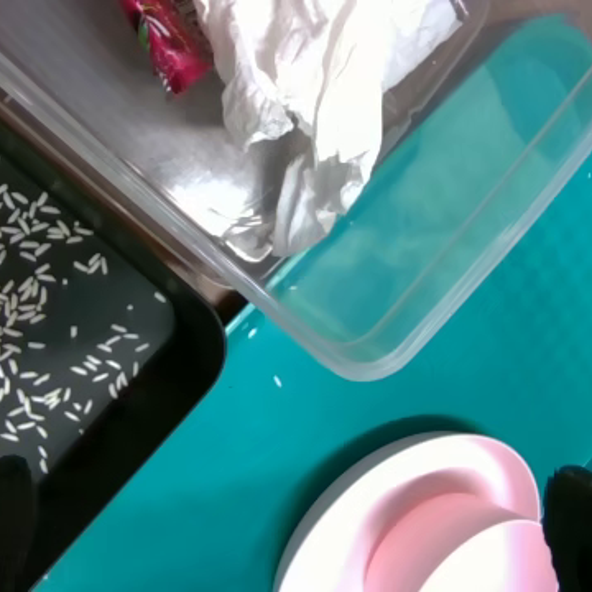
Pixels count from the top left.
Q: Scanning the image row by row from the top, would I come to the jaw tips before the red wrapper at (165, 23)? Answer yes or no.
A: no
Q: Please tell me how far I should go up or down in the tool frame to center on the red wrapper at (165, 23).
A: 7.6 cm up
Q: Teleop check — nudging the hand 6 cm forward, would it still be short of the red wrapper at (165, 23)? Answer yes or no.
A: yes
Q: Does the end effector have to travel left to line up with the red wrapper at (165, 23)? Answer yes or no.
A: yes
